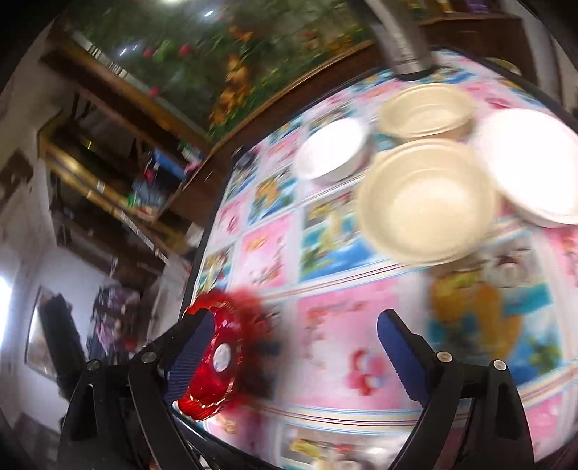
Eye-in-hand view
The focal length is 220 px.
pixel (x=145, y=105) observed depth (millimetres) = 1092
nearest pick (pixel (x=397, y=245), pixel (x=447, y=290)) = pixel (x=447, y=290)
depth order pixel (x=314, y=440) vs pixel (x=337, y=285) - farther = pixel (x=337, y=285)
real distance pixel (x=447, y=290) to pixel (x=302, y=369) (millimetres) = 165
